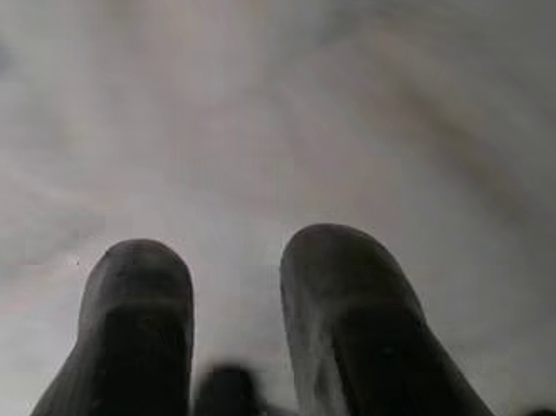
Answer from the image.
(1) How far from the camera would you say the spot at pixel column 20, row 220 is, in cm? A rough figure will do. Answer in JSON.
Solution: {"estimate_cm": 63}
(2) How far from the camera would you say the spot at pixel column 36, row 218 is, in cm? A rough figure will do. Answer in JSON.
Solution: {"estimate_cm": 63}
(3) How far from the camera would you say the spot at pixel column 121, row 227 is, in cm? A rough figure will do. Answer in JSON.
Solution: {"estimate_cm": 64}
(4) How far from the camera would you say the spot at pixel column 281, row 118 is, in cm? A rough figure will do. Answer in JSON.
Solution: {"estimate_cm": 70}
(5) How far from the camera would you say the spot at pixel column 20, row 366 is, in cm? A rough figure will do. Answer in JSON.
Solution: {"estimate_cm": 63}
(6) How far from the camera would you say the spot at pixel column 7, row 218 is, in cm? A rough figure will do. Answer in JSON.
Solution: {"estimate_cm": 63}
